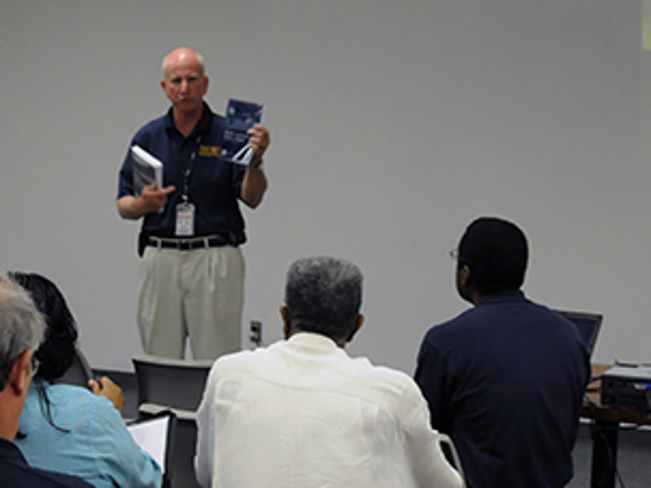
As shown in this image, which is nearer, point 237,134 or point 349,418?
point 349,418

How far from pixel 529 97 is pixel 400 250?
113 centimetres

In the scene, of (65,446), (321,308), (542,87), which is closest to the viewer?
(65,446)

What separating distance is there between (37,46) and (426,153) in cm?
275

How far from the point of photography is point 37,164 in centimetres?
888

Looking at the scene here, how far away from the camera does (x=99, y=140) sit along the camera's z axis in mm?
8663

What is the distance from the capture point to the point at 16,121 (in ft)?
29.2

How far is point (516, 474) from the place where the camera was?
3930 millimetres

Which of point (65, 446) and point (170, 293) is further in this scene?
point (170, 293)

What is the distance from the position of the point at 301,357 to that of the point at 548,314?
1192mm

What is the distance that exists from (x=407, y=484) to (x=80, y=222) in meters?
5.92

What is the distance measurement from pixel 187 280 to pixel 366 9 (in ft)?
8.19

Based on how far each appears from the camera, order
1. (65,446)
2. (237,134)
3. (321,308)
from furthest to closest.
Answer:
(237,134) > (321,308) > (65,446)

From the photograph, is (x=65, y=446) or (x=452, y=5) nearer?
(x=65, y=446)

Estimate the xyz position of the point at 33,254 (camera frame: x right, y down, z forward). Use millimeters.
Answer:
(-1960, 69, 8938)

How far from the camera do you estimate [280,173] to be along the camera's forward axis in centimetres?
820

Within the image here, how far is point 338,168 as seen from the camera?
8.07m

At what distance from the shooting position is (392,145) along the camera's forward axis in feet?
26.1

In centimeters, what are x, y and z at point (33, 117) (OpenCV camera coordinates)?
(-193, -84, 885)

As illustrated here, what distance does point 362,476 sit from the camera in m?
2.99

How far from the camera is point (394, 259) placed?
26.2 ft

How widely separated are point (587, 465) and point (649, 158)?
1699 millimetres

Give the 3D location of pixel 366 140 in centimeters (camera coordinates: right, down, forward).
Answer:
(24, -60, 800)
